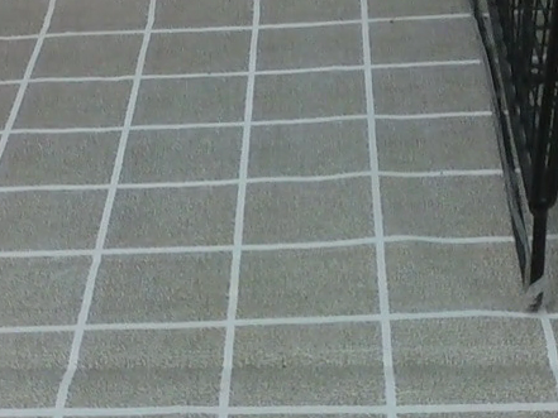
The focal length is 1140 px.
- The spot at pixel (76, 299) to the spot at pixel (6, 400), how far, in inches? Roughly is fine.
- 2 in
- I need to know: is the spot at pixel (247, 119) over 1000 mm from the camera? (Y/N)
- N
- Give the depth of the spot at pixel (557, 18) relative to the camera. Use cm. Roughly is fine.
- 29 cm
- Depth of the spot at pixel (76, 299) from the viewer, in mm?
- 358 mm
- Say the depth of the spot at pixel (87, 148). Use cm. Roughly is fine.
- 43 cm
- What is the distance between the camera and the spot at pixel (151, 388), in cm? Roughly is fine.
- 32 cm
